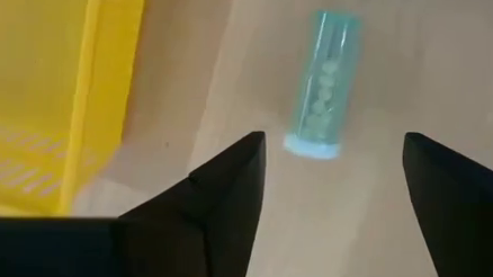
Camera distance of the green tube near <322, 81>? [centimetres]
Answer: 16.8cm
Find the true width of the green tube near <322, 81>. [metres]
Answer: 0.022m
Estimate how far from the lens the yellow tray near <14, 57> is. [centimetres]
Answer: 18.3cm
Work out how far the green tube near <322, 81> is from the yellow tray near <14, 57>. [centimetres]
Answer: 15.6cm
